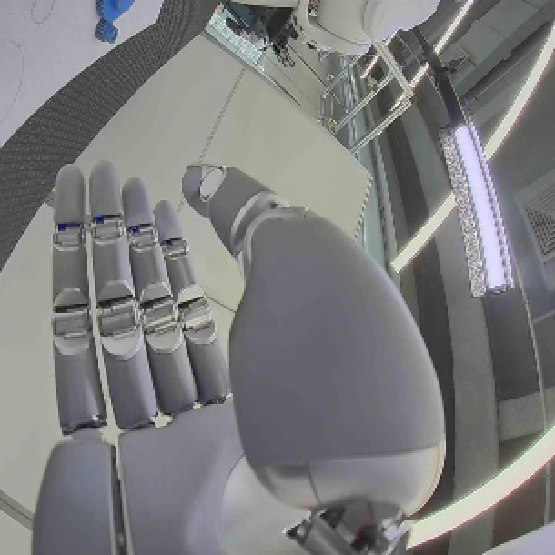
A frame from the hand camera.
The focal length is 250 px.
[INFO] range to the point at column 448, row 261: 2108 millimeters
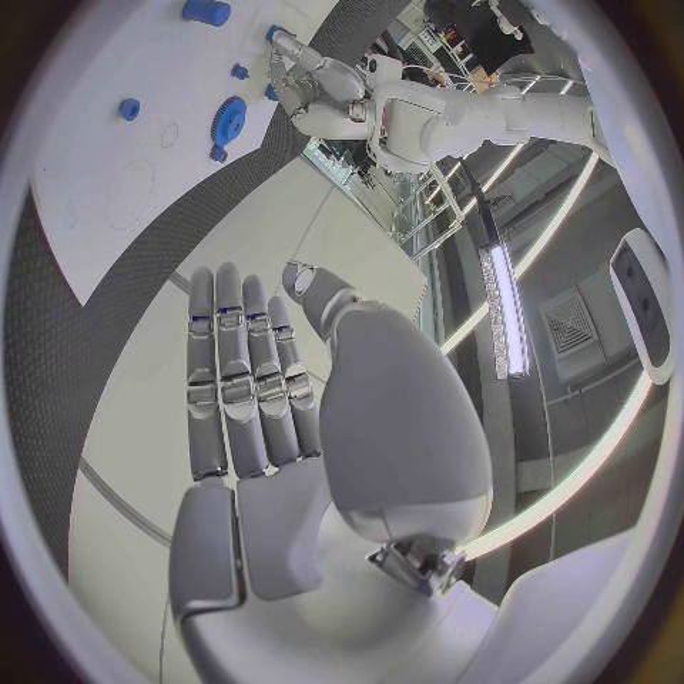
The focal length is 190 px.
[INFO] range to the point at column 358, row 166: 1580 millimeters
